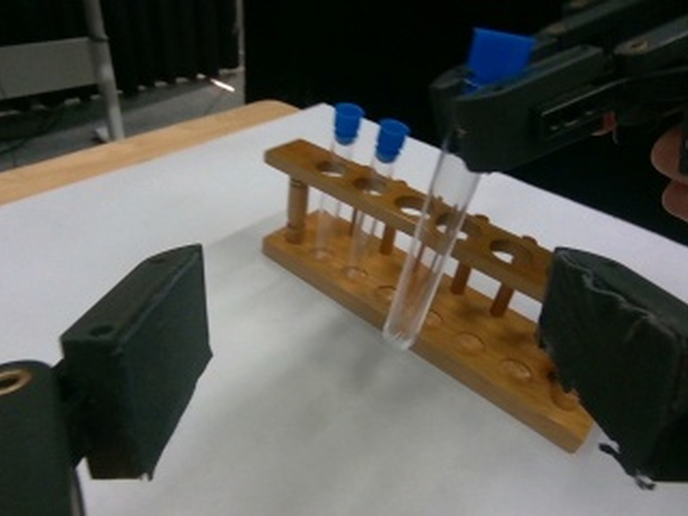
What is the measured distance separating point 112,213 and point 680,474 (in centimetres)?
39.4

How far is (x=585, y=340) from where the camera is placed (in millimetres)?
84

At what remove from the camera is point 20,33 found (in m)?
1.696

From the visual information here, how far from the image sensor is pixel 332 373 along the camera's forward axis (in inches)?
10.82

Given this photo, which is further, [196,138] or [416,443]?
[196,138]

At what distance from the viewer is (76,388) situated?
6.5cm

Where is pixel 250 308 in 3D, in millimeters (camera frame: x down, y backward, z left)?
(34, -309, 62)

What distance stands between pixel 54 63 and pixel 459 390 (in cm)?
175.8

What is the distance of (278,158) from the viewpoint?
0.302 meters

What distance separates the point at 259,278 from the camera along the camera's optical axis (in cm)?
33.5

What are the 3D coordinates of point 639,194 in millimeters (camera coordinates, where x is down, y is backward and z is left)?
(-115, -853, -534)

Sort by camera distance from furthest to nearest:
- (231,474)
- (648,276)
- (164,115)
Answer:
(164,115) → (648,276) → (231,474)

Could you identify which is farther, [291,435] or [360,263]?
[360,263]

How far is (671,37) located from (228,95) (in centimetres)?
243.7

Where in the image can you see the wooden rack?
(435,323)

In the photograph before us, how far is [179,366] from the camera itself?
0.084 meters

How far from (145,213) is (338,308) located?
0.187 meters

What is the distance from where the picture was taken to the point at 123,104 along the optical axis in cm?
210.8
